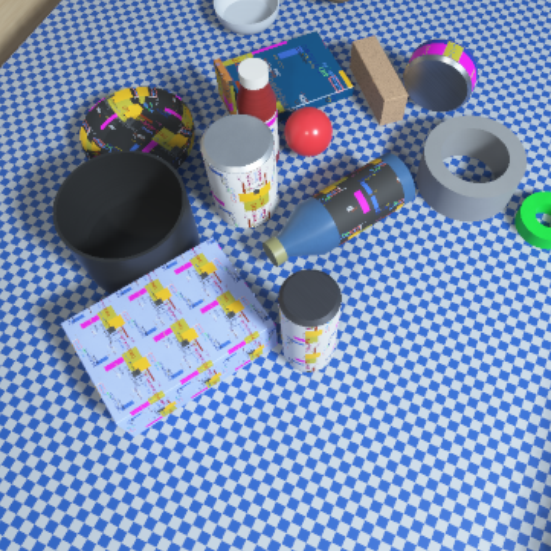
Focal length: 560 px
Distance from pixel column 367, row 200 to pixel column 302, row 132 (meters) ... 0.12
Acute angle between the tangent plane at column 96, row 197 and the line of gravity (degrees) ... 1
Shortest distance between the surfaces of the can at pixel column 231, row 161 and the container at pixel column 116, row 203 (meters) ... 0.03
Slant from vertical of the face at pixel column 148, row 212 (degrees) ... 90
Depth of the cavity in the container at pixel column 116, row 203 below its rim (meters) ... 0.08
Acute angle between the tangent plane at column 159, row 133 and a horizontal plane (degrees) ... 0
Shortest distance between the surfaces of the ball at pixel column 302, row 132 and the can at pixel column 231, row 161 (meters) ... 0.04
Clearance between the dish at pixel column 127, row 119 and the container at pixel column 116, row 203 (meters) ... 0.01
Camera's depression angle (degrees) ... 63
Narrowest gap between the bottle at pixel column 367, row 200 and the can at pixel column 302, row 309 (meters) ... 0.06
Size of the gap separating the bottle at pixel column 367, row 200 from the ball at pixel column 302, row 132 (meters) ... 0.05
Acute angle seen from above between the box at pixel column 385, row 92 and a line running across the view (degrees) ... 72
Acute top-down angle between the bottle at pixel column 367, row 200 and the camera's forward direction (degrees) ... 61
